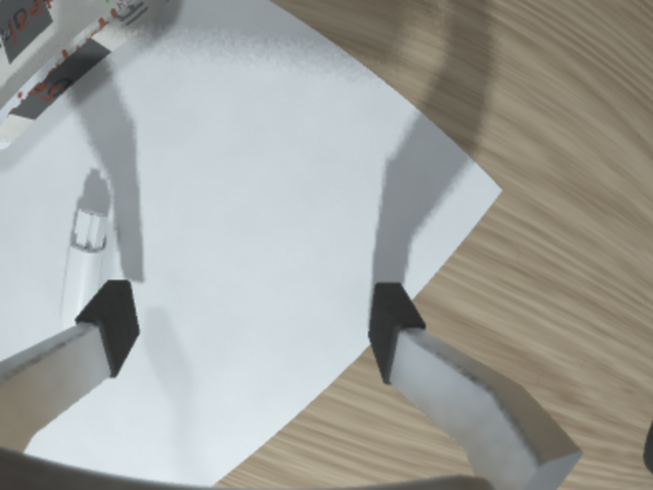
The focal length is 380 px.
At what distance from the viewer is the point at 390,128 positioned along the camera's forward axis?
14.1 centimetres

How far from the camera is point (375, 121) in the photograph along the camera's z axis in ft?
0.46

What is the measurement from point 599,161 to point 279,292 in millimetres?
155

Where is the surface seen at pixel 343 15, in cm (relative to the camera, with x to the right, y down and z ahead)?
(1.0, -9.3, 13.6)

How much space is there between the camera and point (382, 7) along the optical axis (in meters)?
0.14

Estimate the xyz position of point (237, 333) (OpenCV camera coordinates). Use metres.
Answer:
(-0.036, 0.036, 0.149)

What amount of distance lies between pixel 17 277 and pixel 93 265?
61 mm

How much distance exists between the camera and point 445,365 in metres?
0.10

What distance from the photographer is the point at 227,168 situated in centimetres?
14.2

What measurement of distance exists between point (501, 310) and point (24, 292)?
0.23 metres

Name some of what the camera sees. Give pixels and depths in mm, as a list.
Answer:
- plug [83, 265]: 132 mm
- tray [43, 7]: 129 mm

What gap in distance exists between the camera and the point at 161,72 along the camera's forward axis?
138 millimetres

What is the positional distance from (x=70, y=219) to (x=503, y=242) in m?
0.19

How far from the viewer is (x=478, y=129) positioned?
14.1 centimetres

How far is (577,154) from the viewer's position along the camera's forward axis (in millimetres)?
142
